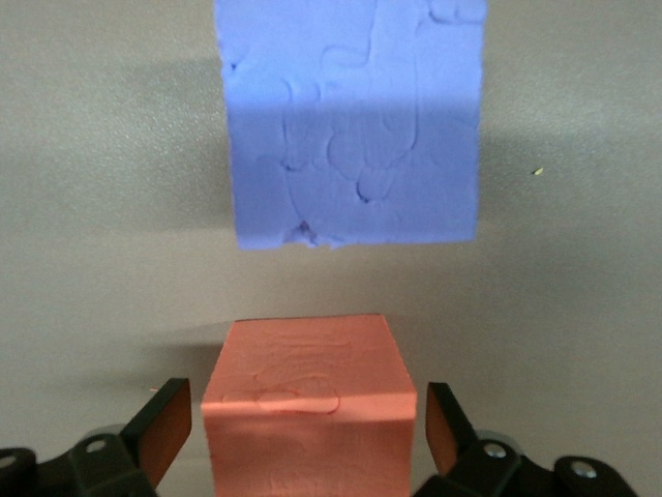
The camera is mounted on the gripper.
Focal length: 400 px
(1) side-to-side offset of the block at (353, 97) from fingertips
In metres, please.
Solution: 0.015 to the right
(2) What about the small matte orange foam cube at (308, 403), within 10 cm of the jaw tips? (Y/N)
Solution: Y.
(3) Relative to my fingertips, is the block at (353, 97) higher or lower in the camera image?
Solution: Higher.
